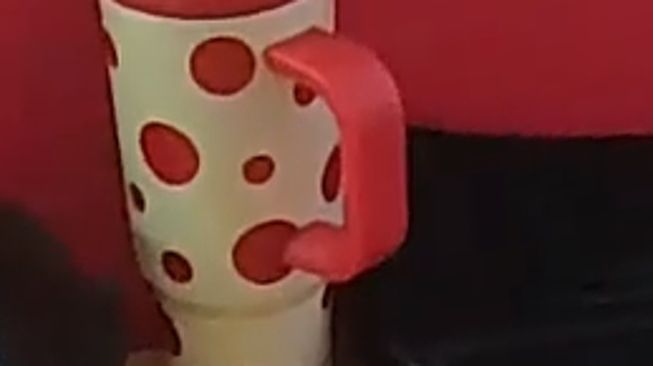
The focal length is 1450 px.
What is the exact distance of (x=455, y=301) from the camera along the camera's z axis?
0.74 metres

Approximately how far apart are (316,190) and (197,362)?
0.315 ft

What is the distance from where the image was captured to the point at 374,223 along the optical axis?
0.50m

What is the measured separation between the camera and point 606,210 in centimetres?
72.0

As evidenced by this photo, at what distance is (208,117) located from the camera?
518 mm

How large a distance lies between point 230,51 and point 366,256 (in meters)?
0.09

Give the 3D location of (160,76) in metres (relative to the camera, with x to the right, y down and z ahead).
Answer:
(-0.059, -0.038, 0.517)

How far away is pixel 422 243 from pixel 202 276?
0.22m

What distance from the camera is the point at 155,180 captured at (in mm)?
539

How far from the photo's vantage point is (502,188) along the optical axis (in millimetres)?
739

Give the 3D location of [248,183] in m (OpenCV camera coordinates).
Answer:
(-0.028, 0.000, 0.527)

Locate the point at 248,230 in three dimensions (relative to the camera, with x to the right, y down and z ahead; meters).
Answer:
(-0.029, 0.018, 0.545)

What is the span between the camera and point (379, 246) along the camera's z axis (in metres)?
0.51

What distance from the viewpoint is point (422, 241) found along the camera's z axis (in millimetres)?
751

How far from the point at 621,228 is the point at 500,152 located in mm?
72

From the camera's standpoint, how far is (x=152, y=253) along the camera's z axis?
1.833ft
